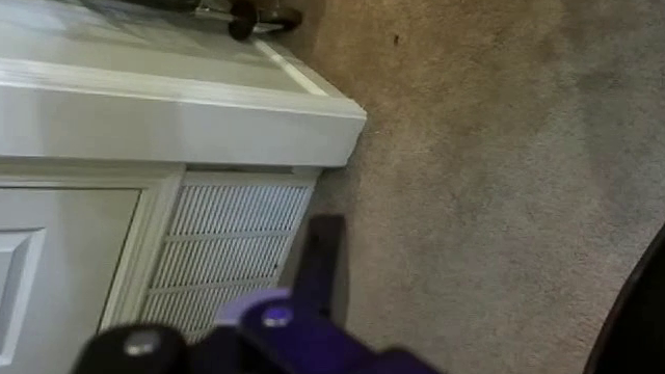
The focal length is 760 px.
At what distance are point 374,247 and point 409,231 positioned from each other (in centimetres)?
10.8

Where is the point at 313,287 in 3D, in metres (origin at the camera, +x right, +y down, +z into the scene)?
(-0.003, 0.017, 0.129)

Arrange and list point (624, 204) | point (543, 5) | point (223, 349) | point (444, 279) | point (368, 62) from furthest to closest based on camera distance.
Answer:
point (368, 62)
point (444, 279)
point (543, 5)
point (624, 204)
point (223, 349)

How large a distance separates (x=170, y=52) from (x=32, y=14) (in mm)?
242

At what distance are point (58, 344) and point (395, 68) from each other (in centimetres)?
87.1

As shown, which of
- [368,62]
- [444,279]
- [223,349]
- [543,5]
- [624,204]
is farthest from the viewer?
[368,62]

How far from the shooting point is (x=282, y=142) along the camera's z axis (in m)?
1.48

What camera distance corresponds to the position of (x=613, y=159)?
45.79 inches

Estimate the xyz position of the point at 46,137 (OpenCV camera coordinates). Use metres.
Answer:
(-0.438, -0.077, 1.234)

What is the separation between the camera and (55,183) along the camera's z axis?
53.47 inches

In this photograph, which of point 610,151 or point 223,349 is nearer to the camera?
point 223,349

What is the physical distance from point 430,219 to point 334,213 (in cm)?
28.5

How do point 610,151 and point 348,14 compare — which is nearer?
point 610,151

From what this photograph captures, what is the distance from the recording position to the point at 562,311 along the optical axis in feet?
4.04

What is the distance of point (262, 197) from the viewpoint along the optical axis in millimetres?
1629

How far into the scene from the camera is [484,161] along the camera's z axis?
1359 mm

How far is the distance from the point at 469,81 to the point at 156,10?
28.96 inches

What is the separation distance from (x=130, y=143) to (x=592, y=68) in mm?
774

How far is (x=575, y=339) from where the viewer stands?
3.982ft

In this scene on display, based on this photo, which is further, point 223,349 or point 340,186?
point 340,186

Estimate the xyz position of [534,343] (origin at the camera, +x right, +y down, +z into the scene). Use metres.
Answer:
(0.345, 0.267, 1.273)

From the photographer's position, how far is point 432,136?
4.765 feet

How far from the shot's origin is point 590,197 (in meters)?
1.19
